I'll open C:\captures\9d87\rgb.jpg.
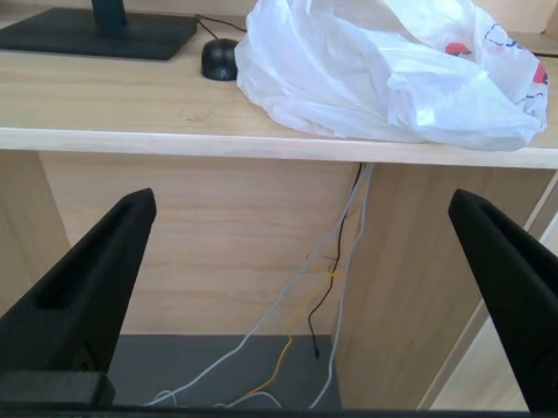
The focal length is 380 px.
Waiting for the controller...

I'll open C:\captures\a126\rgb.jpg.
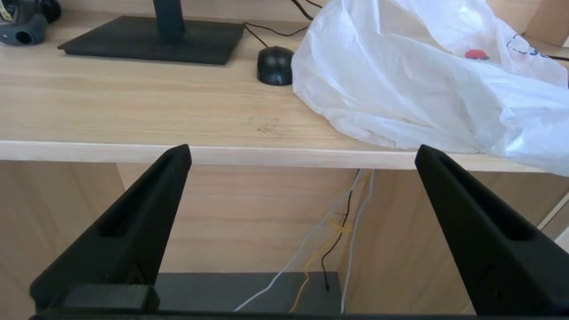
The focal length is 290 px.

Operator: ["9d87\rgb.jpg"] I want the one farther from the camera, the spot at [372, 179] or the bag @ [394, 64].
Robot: The spot at [372, 179]
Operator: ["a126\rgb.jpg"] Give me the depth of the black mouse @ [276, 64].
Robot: 35.7 cm
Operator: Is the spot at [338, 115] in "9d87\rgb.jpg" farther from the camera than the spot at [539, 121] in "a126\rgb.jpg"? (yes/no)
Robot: Yes
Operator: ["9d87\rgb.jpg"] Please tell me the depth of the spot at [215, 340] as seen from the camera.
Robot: 115.6 cm
